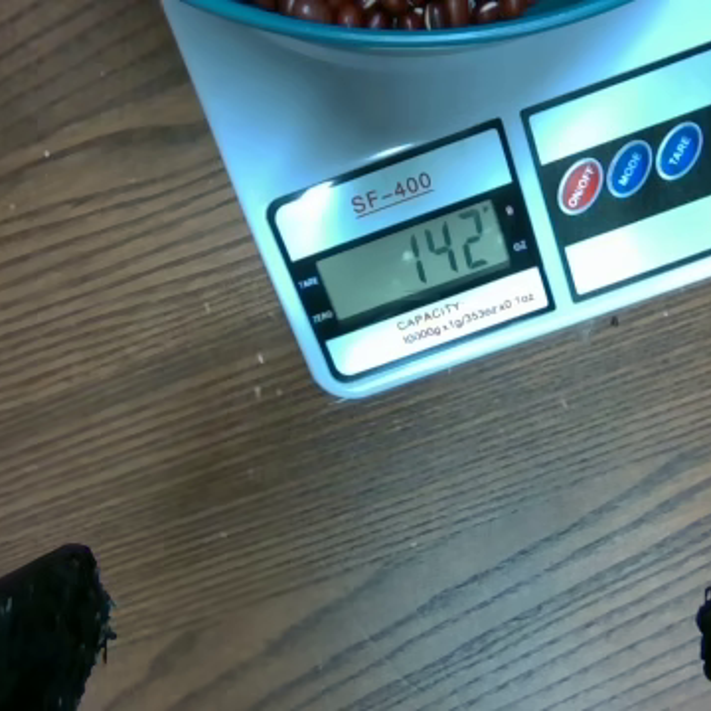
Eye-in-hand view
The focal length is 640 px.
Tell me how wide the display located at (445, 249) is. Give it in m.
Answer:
0.02 meters
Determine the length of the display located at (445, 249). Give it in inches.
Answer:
2 inches
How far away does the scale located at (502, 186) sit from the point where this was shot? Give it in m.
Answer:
0.18 meters
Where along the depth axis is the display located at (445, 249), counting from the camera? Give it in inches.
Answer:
7 inches
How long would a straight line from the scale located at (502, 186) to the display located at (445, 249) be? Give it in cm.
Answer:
2 centimeters
